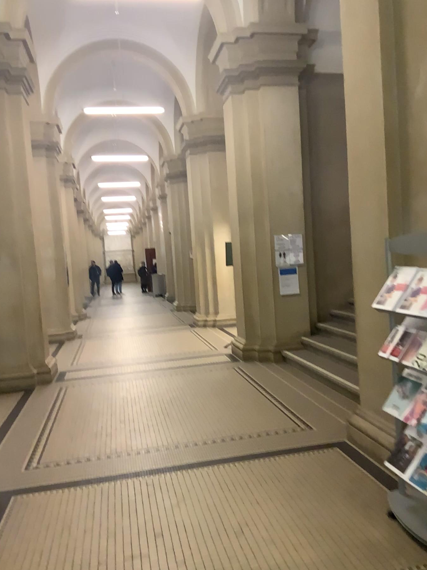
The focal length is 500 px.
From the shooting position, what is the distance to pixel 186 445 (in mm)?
4111

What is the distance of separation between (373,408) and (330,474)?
26.2 inches

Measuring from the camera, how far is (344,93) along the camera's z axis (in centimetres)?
357

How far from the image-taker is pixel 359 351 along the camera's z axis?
3975mm

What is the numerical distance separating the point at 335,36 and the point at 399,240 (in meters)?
1.96

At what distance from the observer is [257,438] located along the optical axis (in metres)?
4.17

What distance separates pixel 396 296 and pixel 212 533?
5.42 ft

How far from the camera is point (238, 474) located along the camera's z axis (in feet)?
11.5

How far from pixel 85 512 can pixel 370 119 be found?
3.22m

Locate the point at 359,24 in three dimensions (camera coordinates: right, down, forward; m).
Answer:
(0.99, -1.76, 3.41)

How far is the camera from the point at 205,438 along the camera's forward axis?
4237 mm

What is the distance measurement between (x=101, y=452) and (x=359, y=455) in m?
2.02

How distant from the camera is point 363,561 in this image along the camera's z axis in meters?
2.47

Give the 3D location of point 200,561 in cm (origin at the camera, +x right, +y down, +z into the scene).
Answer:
(-6, 141, 256)

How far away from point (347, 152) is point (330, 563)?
2707 millimetres

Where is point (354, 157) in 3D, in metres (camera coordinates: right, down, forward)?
(1.03, -0.93, 3.65)

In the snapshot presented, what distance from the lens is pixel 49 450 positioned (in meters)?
4.15

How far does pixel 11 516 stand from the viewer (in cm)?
308
